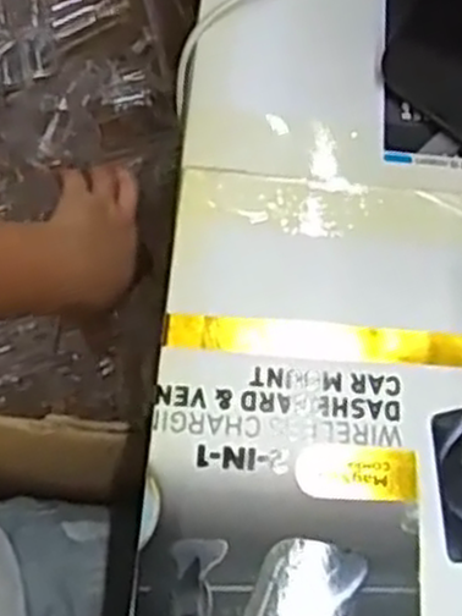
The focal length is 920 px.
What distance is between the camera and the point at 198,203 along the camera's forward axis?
0.369m

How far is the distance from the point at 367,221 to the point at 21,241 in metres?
0.210

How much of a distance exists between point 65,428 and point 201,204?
0.515 feet

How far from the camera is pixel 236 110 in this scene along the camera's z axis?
38.2 centimetres

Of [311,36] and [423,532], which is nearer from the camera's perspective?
[423,532]

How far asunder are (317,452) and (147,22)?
514 millimetres

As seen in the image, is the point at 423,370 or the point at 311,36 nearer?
the point at 423,370

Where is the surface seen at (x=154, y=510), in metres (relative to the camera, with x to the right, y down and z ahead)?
(-0.026, 0.069, 0.331)

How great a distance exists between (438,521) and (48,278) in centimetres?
25.9

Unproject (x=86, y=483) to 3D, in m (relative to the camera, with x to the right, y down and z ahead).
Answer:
(-0.076, 0.092, 0.507)

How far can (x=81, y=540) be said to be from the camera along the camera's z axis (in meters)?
0.485

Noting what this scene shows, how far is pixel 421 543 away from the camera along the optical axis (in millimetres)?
330

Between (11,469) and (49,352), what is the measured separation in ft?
0.675

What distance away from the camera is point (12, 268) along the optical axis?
48.4 centimetres

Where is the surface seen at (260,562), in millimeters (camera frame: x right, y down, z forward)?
(11, 86, 327)

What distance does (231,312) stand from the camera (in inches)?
14.05

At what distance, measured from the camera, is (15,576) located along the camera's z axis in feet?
1.492

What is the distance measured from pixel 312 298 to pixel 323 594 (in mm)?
107

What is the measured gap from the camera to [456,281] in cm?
36.1

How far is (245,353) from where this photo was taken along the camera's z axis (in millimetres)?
350
